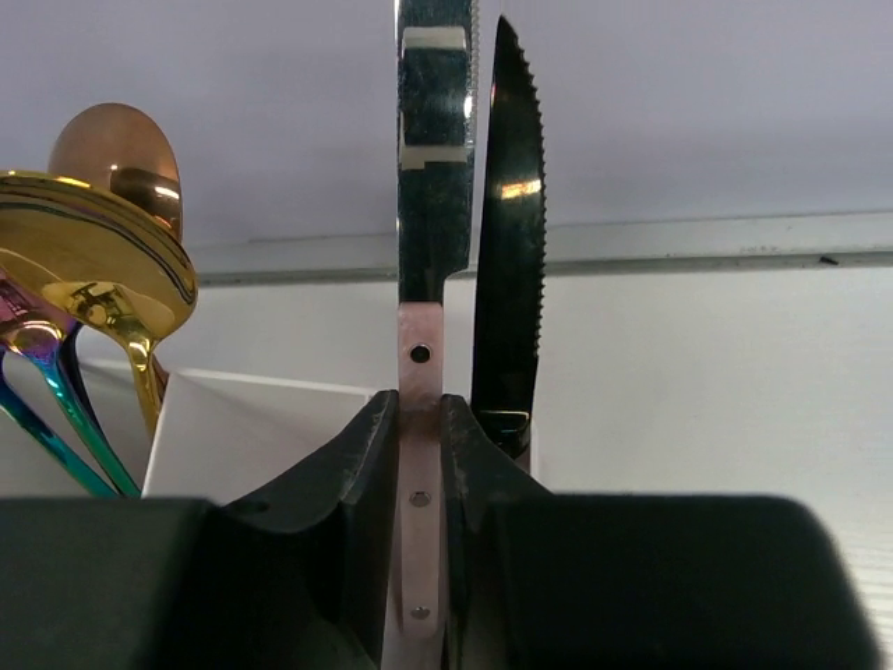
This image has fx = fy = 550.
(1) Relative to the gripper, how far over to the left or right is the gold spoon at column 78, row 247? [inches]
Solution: Left: 2.5 inches.
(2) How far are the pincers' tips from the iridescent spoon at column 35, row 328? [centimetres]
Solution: 9.6 centimetres.
